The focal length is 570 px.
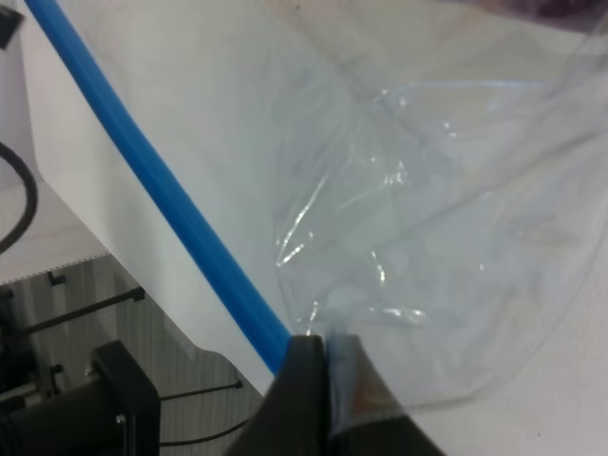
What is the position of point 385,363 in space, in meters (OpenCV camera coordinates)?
(0.043, 0.068, 0.298)

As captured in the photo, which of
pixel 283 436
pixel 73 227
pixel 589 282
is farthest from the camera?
pixel 73 227

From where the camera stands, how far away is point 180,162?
16.46 inches

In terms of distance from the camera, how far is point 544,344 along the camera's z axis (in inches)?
9.37

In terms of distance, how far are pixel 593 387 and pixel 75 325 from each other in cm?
284.4

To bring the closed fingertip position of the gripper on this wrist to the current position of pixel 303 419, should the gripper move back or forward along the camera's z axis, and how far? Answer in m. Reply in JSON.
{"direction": "back", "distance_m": 0.034}

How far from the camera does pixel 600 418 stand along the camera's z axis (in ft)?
0.709

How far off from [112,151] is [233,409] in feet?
4.561

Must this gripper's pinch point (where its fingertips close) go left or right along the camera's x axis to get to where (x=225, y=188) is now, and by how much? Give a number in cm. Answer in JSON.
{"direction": "left", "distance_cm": 5.6}

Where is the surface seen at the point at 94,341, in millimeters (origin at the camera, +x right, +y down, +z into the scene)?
(-936, 495, 2597)

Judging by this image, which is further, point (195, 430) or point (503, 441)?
point (195, 430)

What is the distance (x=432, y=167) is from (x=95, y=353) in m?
0.400

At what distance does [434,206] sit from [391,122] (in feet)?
0.150

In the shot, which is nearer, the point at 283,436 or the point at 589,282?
the point at 283,436

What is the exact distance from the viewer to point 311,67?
30.0 centimetres

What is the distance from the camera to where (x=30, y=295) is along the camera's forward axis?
3.197 metres

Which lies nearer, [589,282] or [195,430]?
[589,282]

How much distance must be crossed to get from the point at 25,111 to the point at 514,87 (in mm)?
604

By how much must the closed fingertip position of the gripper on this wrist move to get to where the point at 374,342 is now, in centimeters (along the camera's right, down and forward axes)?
(3.3, 2.8, 18.1)

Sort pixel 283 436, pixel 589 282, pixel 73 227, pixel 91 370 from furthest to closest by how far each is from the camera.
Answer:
pixel 73 227
pixel 91 370
pixel 589 282
pixel 283 436

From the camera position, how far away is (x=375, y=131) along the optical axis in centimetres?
28.3

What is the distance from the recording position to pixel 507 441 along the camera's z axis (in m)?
0.253

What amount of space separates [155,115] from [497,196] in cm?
27.8

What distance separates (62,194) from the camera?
64.0 cm

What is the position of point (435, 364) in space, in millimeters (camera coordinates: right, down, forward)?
(64, 64, 275)

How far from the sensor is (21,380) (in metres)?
3.301

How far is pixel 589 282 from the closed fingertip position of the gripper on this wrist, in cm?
14.1
